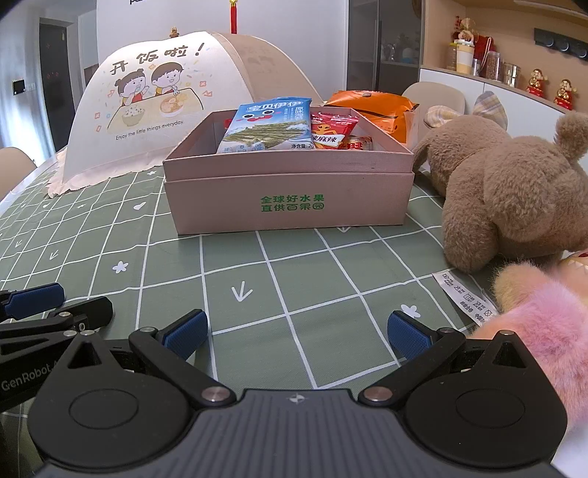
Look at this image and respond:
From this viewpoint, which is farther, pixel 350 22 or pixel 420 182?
pixel 350 22

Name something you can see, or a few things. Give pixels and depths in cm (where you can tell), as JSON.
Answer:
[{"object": "blue seaweed snack packet", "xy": [267, 127], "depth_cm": 25.2}, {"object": "orange bag", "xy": [372, 110], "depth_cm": 35.9}, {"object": "pink plush", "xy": [545, 331]}, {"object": "brown teddy bear", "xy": [508, 191], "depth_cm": 12.3}, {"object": "pink box", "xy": [291, 195], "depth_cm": 20.9}]

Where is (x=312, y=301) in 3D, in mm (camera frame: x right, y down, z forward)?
(11, 39, 166)

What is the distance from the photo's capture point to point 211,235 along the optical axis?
0.731 ft

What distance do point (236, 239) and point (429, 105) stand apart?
1.176 m

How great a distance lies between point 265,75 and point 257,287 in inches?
19.02

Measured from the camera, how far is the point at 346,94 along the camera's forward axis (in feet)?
1.226

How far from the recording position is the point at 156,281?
0.179 meters

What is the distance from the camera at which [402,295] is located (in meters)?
0.169

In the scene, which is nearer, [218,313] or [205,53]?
[218,313]

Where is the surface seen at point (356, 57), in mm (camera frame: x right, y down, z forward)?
(442, -1305, 1625)

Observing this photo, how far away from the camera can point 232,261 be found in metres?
0.197

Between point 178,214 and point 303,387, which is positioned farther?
point 178,214

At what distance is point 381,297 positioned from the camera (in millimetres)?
167

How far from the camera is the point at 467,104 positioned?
2.904 ft

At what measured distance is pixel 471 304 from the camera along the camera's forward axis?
146mm

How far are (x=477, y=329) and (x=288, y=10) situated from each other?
213.8 centimetres
